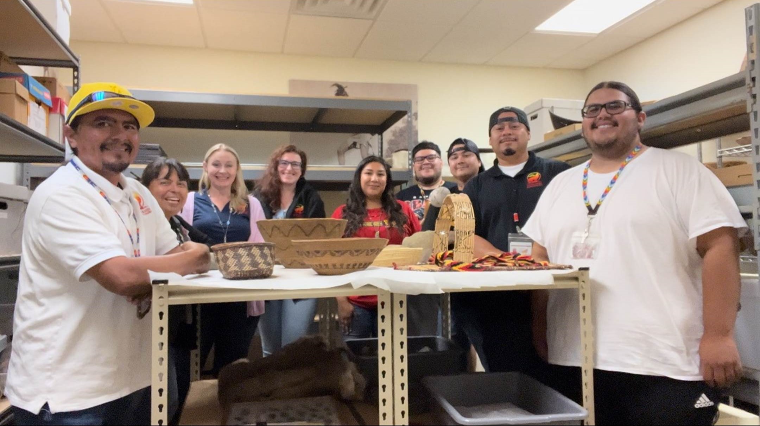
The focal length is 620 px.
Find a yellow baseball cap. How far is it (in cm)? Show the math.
Position in the image: (108, 102)
Edge pixels: (71, 97), (155, 112)
Span in pixels = sqrt((155 - 71)**2 + (112 - 97)**2) = 85 px
Physical span ~ 26.5 cm
Depth = focal length * physical span / span in pixels = 620 * 26.5 / 85 = 193.3 cm
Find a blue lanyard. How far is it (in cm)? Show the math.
Position in the image: (109, 203)
Edge pixels: (72, 158), (140, 253)
Span in pixels = sqrt((140 - 72)**2 + (253 - 158)**2) = 117 px
Physical span ~ 36.7 cm
Depth = focal length * physical span / span in pixels = 620 * 36.7 / 117 = 194.5 cm
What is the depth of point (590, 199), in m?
2.03
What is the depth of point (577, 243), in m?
1.99
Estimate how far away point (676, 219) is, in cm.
190.4
